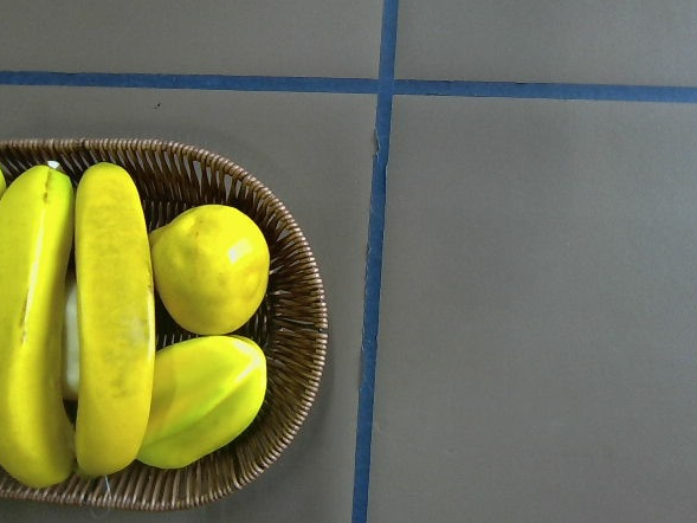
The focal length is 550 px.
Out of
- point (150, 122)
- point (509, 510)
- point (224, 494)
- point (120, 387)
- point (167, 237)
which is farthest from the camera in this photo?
point (150, 122)

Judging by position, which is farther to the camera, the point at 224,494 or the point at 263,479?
the point at 263,479

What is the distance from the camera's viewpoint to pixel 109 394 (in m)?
0.278

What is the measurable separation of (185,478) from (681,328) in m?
0.331

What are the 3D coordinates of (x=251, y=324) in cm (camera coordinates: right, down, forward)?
(-6.5, 4.3, 36.9)

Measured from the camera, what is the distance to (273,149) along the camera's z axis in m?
0.375

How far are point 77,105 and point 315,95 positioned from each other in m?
0.171

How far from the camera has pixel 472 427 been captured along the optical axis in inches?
14.30

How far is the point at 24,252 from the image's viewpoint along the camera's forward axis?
0.944 ft

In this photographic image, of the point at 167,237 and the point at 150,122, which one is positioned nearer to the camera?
the point at 167,237

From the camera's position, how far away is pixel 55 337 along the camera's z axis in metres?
0.295

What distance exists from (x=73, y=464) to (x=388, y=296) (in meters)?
0.215

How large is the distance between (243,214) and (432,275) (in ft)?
0.430

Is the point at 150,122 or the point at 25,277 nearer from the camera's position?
the point at 25,277

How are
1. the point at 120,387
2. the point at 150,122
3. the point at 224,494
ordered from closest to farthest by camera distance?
the point at 120,387
the point at 224,494
the point at 150,122

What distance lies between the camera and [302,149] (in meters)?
0.373

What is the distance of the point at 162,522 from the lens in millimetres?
381

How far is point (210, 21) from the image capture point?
380 millimetres

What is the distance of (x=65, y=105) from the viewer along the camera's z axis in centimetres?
39.1

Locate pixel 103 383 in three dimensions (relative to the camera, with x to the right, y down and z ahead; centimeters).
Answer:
(-12.4, 6.2, 27.7)

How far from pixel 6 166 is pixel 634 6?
0.420 metres

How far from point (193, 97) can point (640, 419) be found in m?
0.369

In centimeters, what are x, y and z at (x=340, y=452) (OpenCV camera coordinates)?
(-0.6, 13.0, 37.1)
